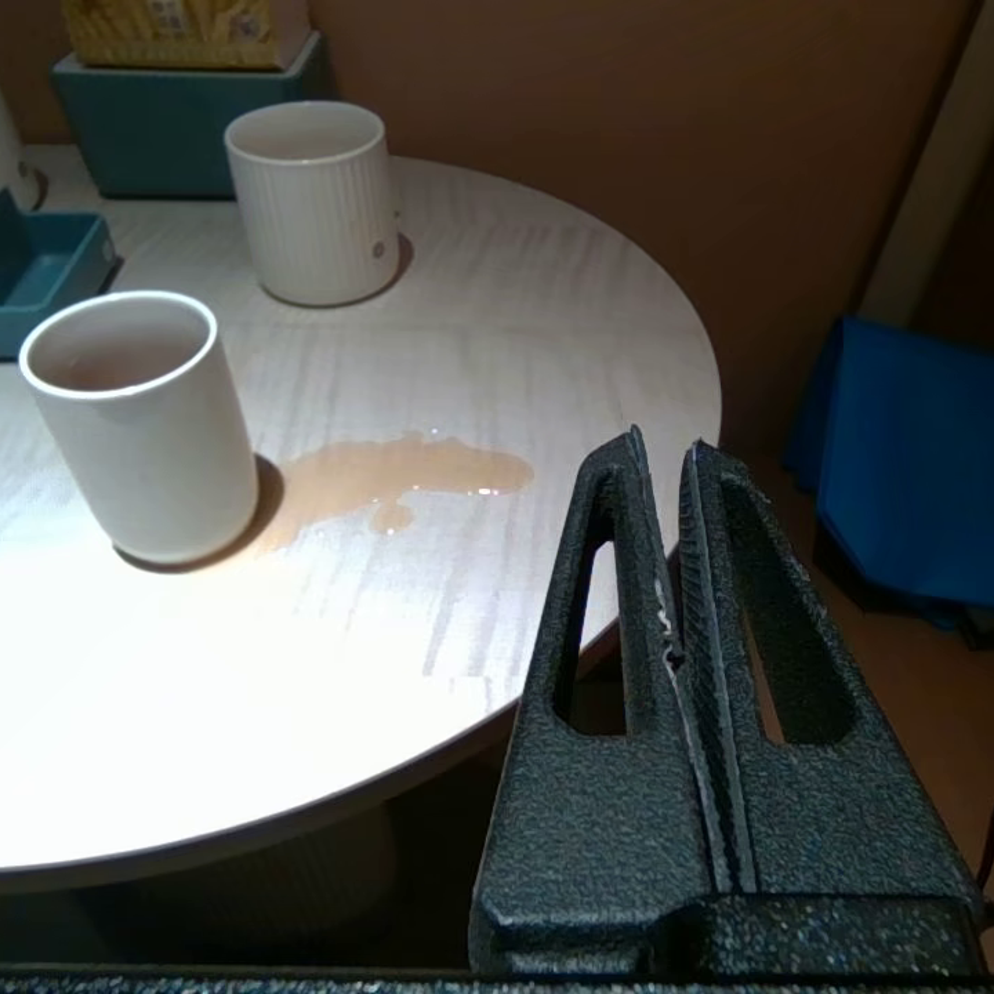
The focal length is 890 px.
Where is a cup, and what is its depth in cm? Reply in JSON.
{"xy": [320, 195], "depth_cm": 50.3}
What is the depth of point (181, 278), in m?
0.572
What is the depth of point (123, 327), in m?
0.370
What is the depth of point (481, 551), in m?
0.403
